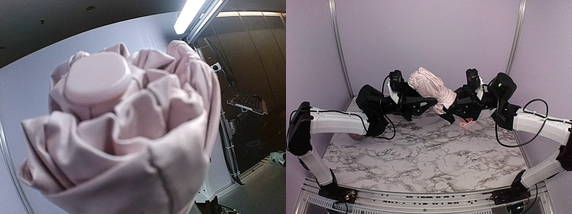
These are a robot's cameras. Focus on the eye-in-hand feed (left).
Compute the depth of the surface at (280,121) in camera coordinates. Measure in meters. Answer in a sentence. The picture puts the surface at (280,121) at a depth of 2.59 m.
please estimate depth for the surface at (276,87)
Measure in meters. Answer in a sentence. In this image, the depth of the surface at (276,87) is roughly 2.63 m.
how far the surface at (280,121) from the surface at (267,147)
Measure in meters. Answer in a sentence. Going straight from the surface at (280,121) to the surface at (267,147) covers 0.86 m.
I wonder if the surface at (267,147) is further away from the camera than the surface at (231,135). yes
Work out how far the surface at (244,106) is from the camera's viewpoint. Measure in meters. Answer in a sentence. The surface at (244,106) lies at roughly 0.60 m from the camera.
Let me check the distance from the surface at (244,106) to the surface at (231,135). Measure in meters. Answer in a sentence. The Euclidean distance from the surface at (244,106) to the surface at (231,135) measures 0.16 m.
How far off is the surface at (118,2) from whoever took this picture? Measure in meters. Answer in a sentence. In this image, the depth of the surface at (118,2) is roughly 1.67 m.
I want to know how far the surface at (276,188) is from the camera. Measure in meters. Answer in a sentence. The range from the camera to the surface at (276,188) is 0.46 m.
